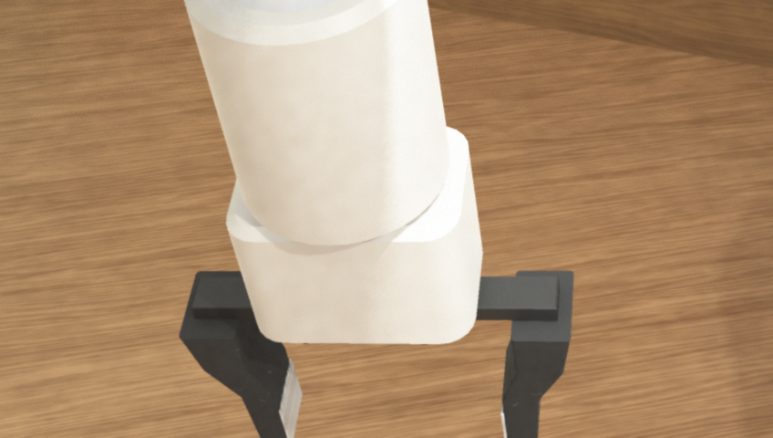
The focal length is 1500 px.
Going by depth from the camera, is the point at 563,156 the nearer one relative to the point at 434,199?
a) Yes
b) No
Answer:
b
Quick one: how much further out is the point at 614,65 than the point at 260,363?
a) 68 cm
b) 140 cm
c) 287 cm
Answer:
c
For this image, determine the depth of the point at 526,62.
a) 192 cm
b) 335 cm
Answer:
b
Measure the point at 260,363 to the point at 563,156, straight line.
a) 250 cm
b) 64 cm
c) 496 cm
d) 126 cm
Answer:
a
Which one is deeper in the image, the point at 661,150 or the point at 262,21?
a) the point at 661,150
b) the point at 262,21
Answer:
a
